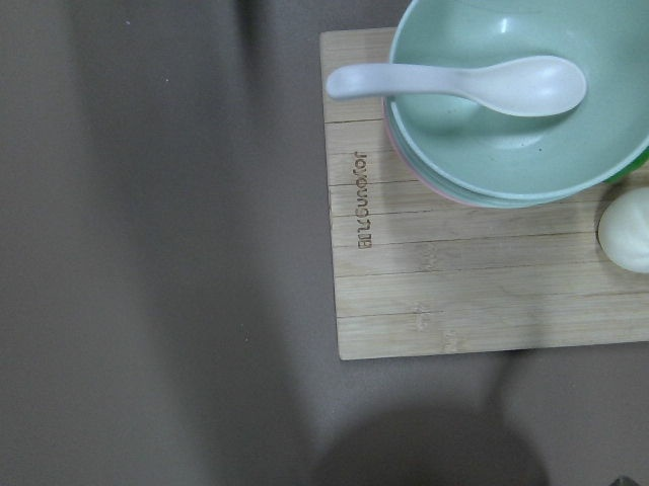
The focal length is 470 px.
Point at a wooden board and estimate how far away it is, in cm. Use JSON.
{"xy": [451, 277], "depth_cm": 34.8}
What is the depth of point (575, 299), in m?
0.349
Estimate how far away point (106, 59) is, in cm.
34.8
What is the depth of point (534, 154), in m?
0.274
